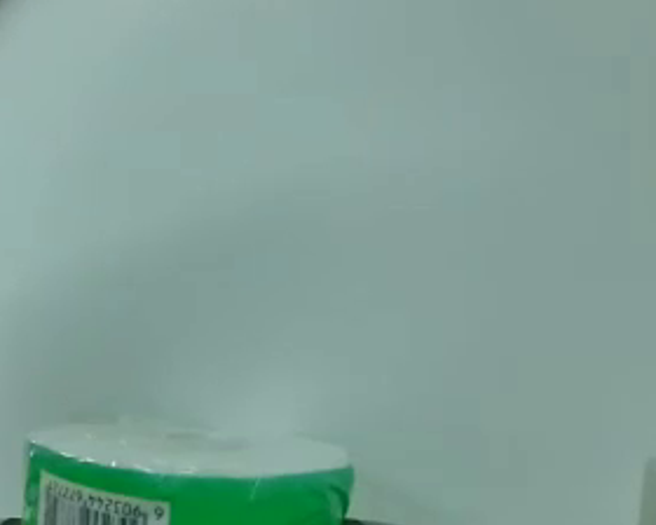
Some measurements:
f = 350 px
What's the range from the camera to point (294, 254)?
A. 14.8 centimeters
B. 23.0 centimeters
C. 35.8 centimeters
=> A
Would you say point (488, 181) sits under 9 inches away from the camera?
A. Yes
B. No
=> A
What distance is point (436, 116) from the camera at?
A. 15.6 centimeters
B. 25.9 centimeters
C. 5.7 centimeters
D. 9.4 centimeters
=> A
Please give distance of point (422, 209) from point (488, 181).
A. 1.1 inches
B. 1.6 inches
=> A
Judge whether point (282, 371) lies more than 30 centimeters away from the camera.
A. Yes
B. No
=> B
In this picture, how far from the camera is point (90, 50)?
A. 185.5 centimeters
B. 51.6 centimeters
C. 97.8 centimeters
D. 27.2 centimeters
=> D
